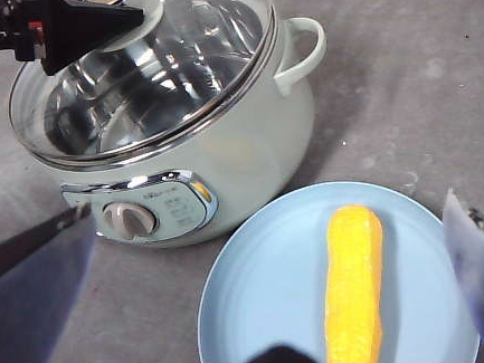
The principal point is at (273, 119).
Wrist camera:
Q1. Please determine the vector pointing from the gripper's fingertips to the corn, with components in millimetres along the camera axes (x forward, y left, z up).
A1. (208, -53, -93)

